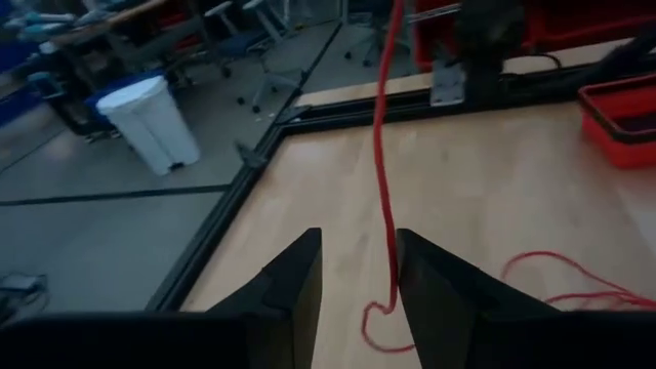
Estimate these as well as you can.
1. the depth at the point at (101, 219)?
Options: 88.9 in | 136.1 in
88.9 in
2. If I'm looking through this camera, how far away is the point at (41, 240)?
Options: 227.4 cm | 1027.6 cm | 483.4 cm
227.4 cm
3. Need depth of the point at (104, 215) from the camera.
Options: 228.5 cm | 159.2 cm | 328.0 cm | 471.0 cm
228.5 cm
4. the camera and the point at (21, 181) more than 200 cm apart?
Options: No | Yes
Yes
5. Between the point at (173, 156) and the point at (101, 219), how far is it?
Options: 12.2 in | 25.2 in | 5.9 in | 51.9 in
25.2 in
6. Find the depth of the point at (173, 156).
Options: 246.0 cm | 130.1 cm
246.0 cm
